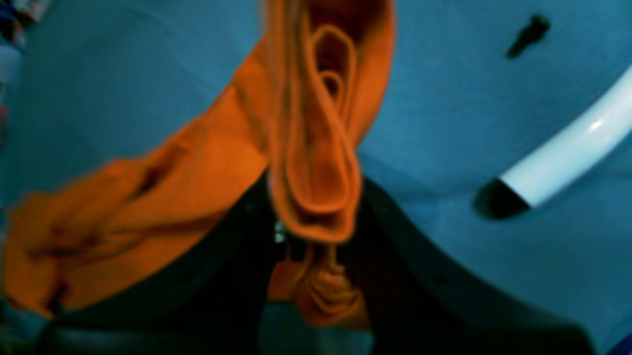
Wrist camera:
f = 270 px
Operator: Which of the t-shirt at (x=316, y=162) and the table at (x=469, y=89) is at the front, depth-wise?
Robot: The t-shirt is in front.
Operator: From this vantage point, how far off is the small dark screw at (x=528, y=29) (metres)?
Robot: Its depth is about 0.123 metres.
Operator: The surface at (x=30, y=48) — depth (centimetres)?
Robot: It's roughly 39.8 centimetres from the lens.
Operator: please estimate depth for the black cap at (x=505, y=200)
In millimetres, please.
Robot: About 125 millimetres from the camera.
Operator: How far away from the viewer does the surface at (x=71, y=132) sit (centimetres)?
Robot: That's 31.9 centimetres.
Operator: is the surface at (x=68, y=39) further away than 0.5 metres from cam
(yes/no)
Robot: no
